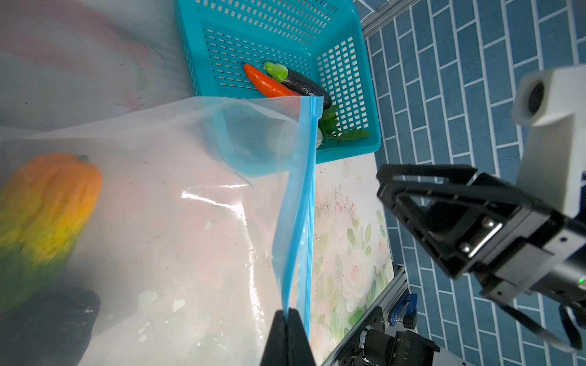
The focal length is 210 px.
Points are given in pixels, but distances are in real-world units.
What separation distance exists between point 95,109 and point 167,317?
22.7 centimetres

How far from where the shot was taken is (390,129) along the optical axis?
65.9 cm

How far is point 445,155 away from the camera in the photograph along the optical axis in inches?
22.44

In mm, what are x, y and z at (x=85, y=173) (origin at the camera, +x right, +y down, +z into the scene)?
(-193, -25, 198)

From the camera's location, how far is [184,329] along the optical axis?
0.825 ft

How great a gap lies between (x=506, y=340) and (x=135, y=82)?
96.8 cm

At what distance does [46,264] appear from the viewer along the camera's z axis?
17.7 cm

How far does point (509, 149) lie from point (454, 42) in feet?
0.92

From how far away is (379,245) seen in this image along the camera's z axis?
2.006 feet

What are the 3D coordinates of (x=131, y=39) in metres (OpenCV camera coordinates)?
(-0.179, -0.175, 0.238)

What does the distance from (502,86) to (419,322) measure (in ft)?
2.27

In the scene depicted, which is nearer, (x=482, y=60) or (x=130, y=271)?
(x=130, y=271)

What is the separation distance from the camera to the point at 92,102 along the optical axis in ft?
0.69

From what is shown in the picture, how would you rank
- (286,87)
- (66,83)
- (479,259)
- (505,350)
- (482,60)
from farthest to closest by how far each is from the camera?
1. (505,350)
2. (482,60)
3. (286,87)
4. (66,83)
5. (479,259)

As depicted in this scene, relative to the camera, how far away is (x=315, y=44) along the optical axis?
429 millimetres

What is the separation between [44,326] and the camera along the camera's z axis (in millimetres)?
178
